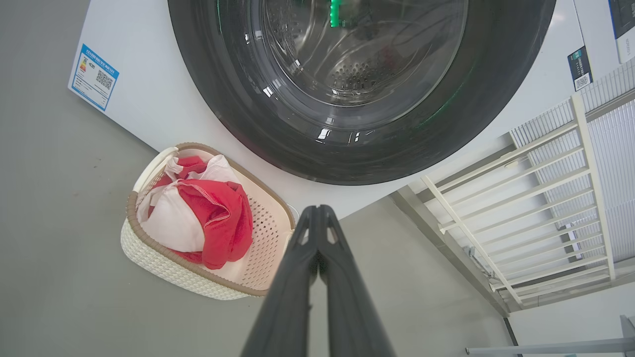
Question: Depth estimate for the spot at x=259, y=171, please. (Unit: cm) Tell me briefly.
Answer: In camera coordinates, the spot at x=259, y=171 has a depth of 55.0 cm.

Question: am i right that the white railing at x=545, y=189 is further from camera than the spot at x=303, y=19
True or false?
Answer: true

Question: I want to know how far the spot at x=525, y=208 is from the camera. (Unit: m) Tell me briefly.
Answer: From where the picture was taken, the spot at x=525, y=208 is about 1.694 m away.

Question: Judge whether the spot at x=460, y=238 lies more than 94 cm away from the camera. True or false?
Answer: true

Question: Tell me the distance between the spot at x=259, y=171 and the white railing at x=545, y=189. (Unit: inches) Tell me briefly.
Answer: The estimated distance from the white railing at x=545, y=189 to the spot at x=259, y=171 is 74.6 in.

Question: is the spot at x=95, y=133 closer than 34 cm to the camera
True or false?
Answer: false

